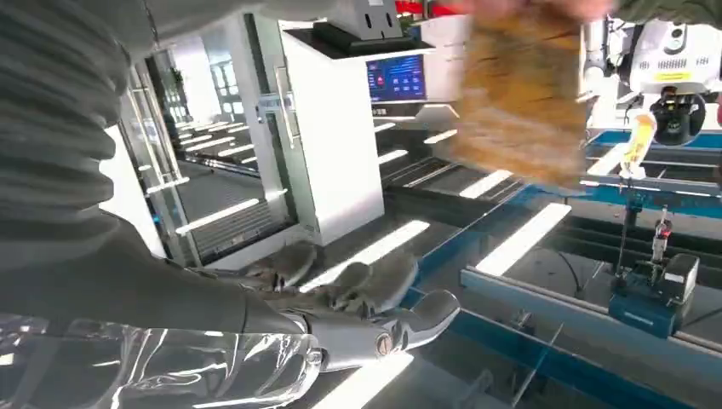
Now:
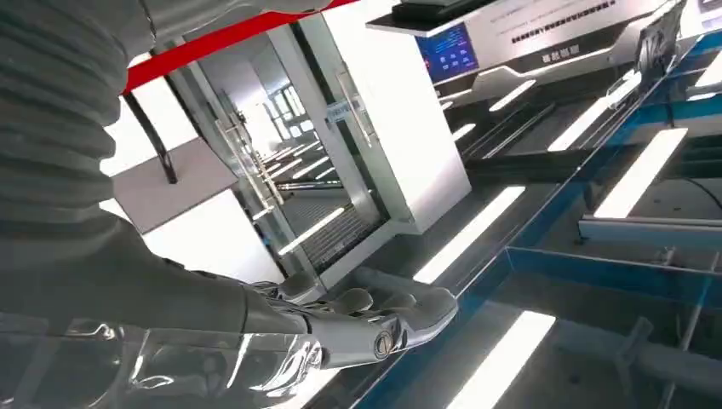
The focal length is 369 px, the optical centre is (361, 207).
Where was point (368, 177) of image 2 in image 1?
[285, 176]
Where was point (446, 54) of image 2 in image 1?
[400, 77]
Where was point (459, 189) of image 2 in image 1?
[372, 210]
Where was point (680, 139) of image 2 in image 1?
[563, 215]
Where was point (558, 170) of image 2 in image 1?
[463, 216]
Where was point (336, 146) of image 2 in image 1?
[261, 137]
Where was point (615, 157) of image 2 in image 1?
[513, 216]
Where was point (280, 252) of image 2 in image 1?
[170, 233]
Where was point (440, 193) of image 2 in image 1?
[352, 211]
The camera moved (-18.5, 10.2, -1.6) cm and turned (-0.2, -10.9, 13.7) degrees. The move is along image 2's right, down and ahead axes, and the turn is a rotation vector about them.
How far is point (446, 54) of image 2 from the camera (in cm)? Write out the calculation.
Match in image 1: (400, 77)
Lens distortion: small
With the camera's turn undone = (400, 77) rotated by (0.2, 10.9, -13.7) degrees = (439, 57)
Disparity in x = 439 - 446 = -7 px, too small to triangulate
Estimated depth: about 821.0 cm
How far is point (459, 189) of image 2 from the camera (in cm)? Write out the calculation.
Match in image 1: (372, 210)
Lens distortion: small
With the camera's turn undone = (372, 210) rotated by (0.2, 10.9, -13.7) degrees = (443, 198)
Disparity in x = 443 - 459 = -16 px
Pixels from centre = 443 - 361 = 82 px
Depth = (focal length * move right - pixels from centre * move ahead) / disparity = (369 * (-18.5) - 82 * (-1.6)) / (-16) = (-6826.5 - (-131.2)) / (-16) = -6695.3 / (-16) = 418.5 cm
